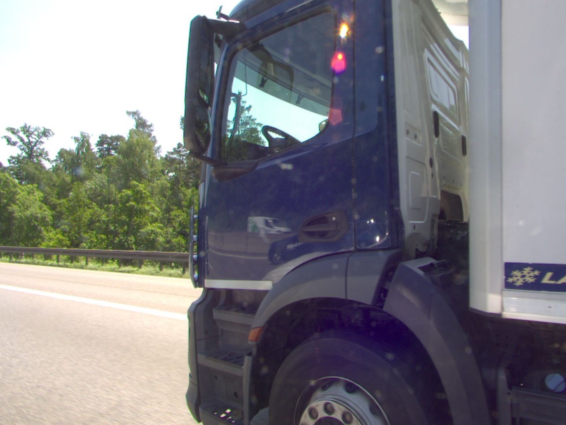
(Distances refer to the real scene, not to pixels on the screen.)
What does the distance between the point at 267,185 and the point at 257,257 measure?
15.6 inches

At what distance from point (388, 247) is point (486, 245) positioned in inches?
34.3

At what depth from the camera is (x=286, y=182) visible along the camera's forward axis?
216 centimetres

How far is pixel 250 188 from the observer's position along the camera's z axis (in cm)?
236

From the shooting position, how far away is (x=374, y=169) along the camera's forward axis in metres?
1.84

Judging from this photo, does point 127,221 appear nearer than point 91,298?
No

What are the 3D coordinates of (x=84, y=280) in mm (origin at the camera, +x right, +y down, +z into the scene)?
(-6015, 2022, 12620)

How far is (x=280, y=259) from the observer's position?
219 centimetres

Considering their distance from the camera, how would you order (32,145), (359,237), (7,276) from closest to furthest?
(359,237), (7,276), (32,145)

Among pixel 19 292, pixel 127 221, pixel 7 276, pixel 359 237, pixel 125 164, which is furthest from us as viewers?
pixel 125 164

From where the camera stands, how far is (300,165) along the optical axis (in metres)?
2.10

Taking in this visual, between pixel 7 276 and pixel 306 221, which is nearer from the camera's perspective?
pixel 306 221

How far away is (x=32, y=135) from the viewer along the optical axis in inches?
2898

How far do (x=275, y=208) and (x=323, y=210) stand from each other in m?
0.33

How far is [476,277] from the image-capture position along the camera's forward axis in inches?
84.7

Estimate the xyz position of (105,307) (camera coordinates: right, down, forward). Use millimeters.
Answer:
(-3503, 1825, 8157)

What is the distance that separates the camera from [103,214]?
4627 centimetres

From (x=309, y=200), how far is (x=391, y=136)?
536 millimetres

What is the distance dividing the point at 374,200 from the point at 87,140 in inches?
2566

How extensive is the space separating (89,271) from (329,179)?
15.6 m

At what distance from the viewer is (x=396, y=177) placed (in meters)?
1.80

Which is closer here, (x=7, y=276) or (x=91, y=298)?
(x=91, y=298)

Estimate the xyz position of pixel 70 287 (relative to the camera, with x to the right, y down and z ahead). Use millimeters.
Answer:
(-5635, 1945, 11035)
